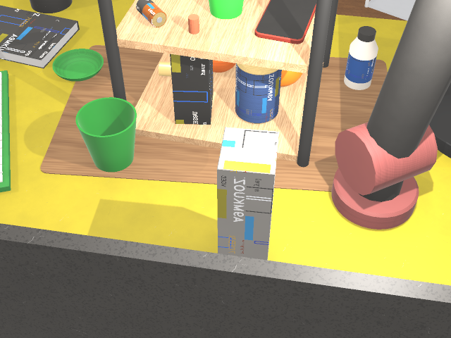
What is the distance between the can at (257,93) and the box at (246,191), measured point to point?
31.1 cm
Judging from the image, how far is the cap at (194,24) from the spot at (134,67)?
29.9 cm
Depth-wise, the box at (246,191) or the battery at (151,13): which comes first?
the box
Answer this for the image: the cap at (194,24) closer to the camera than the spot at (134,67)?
yes
